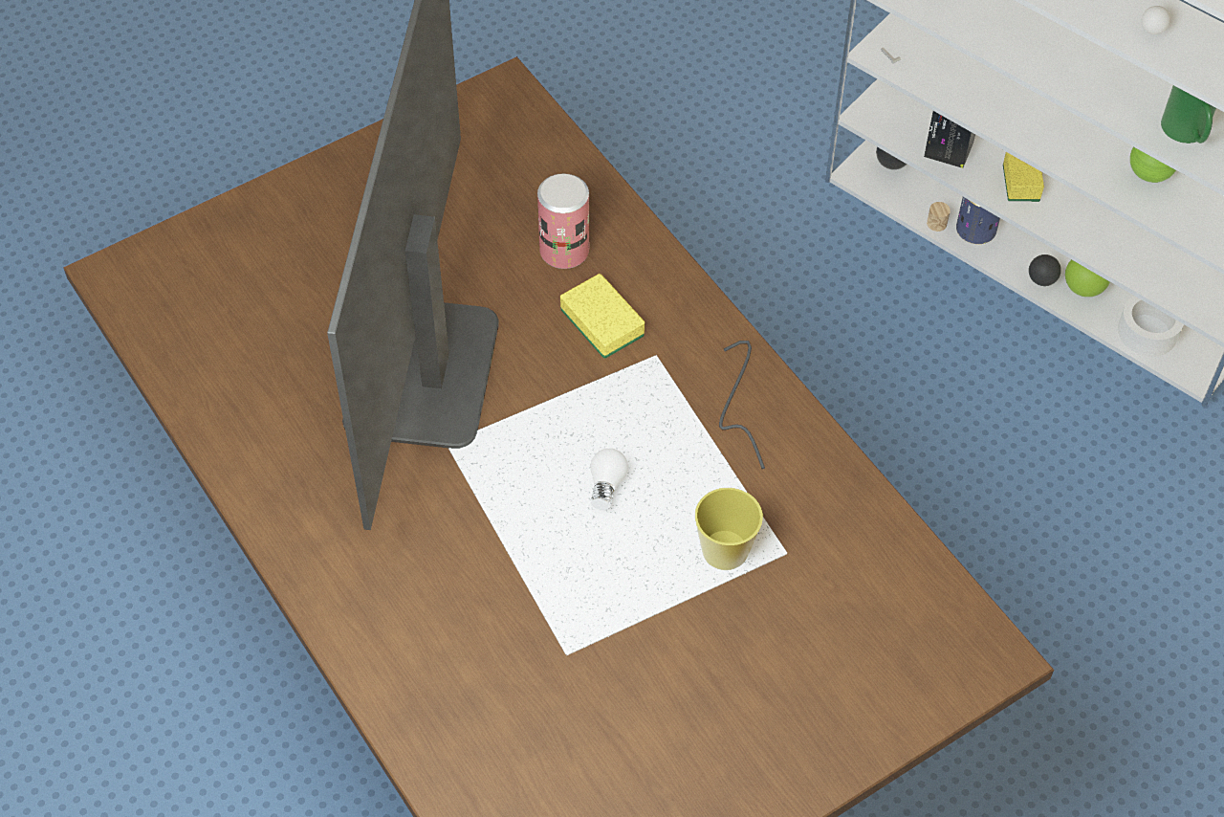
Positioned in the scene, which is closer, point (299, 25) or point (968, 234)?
point (968, 234)

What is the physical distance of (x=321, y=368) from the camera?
255.4cm

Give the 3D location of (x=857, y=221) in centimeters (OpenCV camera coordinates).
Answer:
(44.9, -34.3, 365.8)

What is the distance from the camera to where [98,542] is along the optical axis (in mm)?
3260

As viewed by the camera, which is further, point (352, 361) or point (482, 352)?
point (482, 352)

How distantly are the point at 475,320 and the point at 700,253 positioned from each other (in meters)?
1.097

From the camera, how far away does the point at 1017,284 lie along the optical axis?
3563mm

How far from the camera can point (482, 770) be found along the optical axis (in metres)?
2.238

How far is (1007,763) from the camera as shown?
304.5cm

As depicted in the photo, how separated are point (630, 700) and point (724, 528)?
252mm

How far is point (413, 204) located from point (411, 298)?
0.115 m

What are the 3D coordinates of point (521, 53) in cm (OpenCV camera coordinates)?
(-17.6, -69.4, 389.8)

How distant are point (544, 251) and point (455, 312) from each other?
0.482 feet

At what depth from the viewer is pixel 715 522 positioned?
239.7 cm

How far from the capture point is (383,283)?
2203 mm

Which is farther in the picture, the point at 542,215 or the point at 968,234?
the point at 968,234

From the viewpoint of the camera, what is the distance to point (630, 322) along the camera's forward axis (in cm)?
256.0
